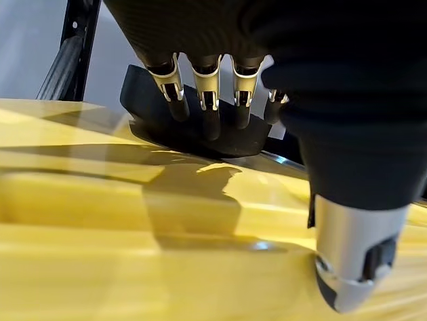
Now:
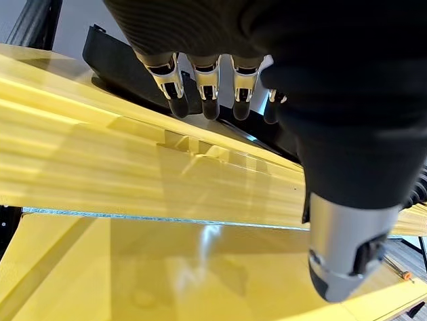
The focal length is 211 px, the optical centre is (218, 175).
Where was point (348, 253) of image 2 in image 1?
on the gripper
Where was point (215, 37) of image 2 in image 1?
on the gripper
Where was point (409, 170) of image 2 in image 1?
on the gripper
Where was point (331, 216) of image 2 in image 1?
on the gripper
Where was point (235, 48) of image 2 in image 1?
on the gripper
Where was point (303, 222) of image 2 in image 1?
on the gripper
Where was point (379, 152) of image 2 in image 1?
on the gripper
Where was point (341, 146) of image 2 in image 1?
on the gripper
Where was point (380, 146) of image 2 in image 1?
on the gripper
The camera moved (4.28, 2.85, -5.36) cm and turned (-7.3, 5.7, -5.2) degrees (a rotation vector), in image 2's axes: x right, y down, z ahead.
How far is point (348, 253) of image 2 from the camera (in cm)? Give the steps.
In image 1: it moves with the camera, so can't triangulate
Depth: about 6.7 cm
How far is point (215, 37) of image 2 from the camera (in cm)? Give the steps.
In image 1: it moves with the camera, so can't triangulate
Depth: about 7.1 cm
